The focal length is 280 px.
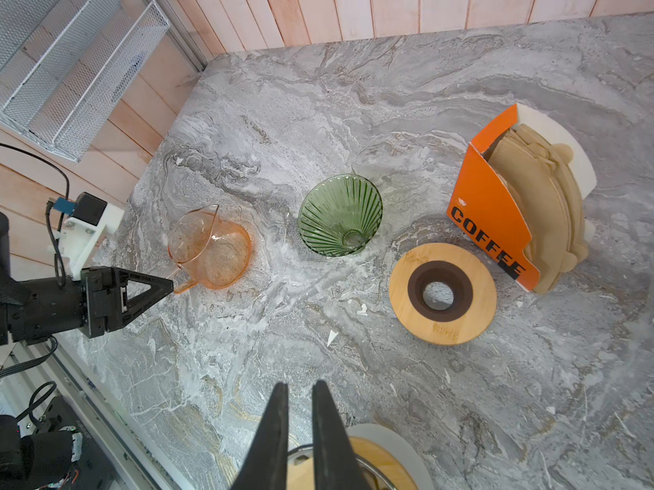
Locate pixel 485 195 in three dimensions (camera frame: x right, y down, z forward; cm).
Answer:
(14.1, -4.2, 26.2)

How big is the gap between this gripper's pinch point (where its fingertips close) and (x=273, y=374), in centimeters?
27.6

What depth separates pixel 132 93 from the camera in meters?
0.60

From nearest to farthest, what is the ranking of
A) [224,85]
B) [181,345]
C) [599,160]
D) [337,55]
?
1. [599,160]
2. [181,345]
3. [337,55]
4. [224,85]

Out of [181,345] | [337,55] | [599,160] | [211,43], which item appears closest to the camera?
[599,160]

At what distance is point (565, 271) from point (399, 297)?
0.14 m

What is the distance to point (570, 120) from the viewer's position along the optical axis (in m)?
0.35

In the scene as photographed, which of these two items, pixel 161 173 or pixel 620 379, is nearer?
pixel 620 379

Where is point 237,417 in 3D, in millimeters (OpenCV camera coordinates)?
(-114, 203, 337)

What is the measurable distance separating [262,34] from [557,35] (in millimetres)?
517

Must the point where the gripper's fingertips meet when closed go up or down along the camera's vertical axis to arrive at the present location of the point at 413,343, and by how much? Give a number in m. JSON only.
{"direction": "down", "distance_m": 0.051}

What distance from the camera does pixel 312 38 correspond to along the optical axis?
21.71 inches

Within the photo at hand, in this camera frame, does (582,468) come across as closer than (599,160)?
Yes

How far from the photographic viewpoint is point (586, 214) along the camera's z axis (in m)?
0.31

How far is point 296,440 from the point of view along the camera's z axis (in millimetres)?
68

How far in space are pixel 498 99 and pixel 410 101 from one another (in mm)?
112

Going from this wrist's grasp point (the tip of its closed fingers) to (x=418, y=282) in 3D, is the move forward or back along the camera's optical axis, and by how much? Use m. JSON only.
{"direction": "forward", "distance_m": 0.217}

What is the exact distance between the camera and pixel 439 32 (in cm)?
46.4

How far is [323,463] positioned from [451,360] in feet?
0.90

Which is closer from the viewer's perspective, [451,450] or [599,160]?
[451,450]

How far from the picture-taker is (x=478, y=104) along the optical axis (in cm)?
39.3

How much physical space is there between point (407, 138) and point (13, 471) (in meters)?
0.63

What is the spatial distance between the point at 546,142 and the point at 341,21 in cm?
42.6

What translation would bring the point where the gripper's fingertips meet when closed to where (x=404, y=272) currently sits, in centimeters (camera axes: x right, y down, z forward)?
(9.5, -2.1, 22.1)

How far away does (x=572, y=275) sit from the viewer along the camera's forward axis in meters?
0.29

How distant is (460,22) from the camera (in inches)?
17.50

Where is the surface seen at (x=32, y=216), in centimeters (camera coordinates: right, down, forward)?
(-60.6, -5.5, 50.3)
